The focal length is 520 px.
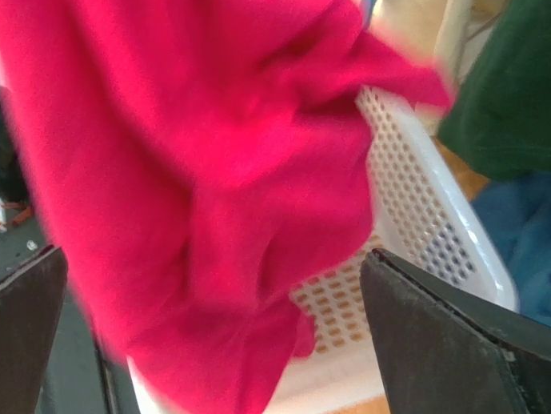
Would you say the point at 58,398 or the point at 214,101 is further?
the point at 58,398

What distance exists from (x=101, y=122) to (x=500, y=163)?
313 mm

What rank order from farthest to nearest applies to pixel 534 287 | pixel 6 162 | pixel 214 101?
pixel 6 162 → pixel 534 287 → pixel 214 101

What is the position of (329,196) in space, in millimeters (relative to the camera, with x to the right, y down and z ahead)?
(16, -3, 160)

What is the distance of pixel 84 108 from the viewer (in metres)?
0.143

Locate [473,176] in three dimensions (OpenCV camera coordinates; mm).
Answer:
(177, -28, 491)

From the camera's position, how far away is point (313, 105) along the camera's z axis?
0.482 ft

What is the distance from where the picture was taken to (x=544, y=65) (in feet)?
0.964

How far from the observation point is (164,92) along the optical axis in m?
0.136

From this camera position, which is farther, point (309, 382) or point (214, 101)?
point (309, 382)

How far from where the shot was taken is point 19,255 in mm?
533

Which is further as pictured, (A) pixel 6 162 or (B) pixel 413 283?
(A) pixel 6 162

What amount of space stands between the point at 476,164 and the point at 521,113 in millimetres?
66

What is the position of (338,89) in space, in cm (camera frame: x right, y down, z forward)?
(1.7, -3.2, 14.4)

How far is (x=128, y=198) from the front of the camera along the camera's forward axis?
16.5 centimetres

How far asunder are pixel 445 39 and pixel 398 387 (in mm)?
295

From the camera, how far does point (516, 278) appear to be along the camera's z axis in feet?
1.399

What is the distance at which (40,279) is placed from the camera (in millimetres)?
128

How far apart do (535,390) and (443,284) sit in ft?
0.139

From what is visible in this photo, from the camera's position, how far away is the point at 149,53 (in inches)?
5.17

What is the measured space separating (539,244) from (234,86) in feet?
1.201

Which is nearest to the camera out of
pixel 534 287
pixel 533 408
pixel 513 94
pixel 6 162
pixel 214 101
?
pixel 533 408
